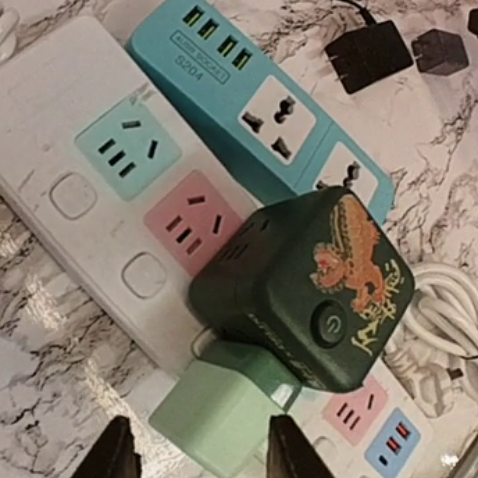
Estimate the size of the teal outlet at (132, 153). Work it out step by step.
Actual size ≈ 3.4 cm
Edge pixels: (103, 116), (154, 180)
Apparent size = √((154 - 103)² + (180 - 116)²) = 82 px
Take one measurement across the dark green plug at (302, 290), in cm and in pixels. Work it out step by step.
Actual size ≈ 5.9 cm
Edge pixels: (267, 348), (359, 201)
Apparent size = √((359 - 267)² + (348 - 201)²) = 173 px
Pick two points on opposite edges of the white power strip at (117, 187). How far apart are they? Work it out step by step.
Actual size ≈ 11.5 cm
Edge pixels: (9, 61), (192, 274)
Apparent size = √((192 - 9)² + (274 - 61)²) = 281 px
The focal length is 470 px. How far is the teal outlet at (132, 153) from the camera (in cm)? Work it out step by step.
Distance = focal length · actual size / apparent size = 470 · 3.4 / 82 = 19.5 cm
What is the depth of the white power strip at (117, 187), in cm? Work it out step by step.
Distance = focal length · actual size / apparent size = 470 · 11.5 / 281 = 19.2 cm
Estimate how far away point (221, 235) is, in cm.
19.9
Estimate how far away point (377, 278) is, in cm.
15.4
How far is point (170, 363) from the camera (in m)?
0.179
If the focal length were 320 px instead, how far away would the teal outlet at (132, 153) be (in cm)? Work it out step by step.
Distance = focal length · actual size / apparent size = 320 · 3.4 / 82 = 13.3 cm
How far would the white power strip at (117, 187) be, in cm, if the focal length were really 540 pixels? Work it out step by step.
Distance = focal length · actual size / apparent size = 540 · 11.5 / 281 = 22.1 cm
